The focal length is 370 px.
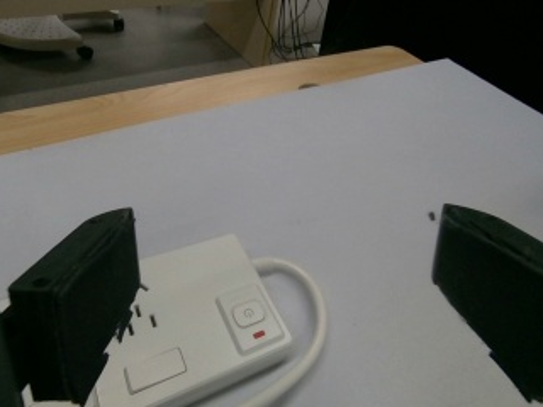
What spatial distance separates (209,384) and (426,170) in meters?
0.302

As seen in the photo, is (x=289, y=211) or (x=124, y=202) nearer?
(x=124, y=202)

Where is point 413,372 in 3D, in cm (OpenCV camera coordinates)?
(8.9, 10.7, 23.7)

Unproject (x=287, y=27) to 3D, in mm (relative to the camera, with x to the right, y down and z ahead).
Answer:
(70, -781, 1641)

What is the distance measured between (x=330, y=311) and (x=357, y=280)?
0.036m

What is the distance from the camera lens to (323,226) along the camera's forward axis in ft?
1.013

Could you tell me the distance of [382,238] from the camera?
31.1 centimetres

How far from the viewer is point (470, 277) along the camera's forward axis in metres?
0.084

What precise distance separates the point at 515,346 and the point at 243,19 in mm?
1877

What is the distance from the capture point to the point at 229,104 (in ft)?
1.461

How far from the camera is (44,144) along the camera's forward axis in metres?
0.346

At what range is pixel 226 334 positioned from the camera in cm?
20.6

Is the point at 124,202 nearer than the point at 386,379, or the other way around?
the point at 386,379

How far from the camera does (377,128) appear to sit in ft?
1.394

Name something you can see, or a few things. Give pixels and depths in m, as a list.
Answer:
- power strip [202, 331]: 0.204 m

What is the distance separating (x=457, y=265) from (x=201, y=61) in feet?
6.074

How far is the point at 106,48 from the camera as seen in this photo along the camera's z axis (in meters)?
1.719

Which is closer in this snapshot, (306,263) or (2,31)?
(306,263)
